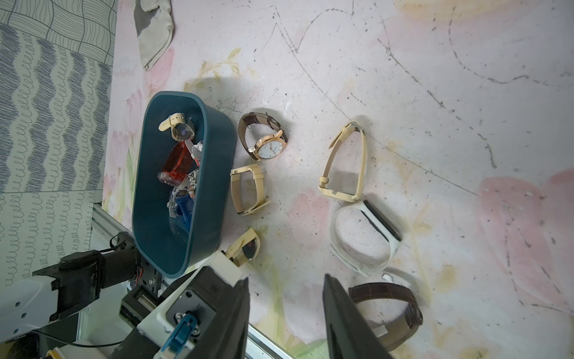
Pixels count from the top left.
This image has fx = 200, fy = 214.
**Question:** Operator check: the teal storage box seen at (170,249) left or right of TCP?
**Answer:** left

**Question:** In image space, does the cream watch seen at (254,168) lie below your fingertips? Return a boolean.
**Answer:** False.

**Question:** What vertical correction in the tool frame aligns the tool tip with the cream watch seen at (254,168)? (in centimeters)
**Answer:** The gripper should go 2.4 cm down.

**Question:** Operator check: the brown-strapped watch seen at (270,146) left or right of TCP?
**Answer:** left

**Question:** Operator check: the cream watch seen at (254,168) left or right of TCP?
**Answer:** left

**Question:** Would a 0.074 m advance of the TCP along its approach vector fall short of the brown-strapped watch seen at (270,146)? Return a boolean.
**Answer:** True

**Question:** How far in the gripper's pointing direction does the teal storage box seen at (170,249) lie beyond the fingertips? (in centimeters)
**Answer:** Roughly 19.1 cm ahead of the tips.

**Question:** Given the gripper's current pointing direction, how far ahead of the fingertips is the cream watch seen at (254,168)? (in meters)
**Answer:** 0.179 m or so.

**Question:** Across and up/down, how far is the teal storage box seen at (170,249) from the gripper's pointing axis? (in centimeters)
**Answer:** Move 19.7 cm left and 17.2 cm down.

